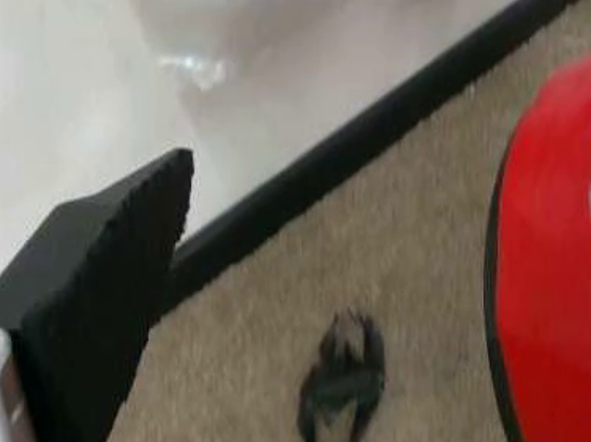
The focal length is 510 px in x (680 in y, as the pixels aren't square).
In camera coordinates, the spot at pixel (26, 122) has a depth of 0.34 meters.
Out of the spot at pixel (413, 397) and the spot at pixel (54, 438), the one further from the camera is the spot at pixel (413, 397).
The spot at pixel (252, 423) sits 0.44 meters from the camera.
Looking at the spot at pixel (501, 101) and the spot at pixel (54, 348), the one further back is the spot at pixel (501, 101).
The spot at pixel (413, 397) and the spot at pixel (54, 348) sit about 0.38 meters from each other.
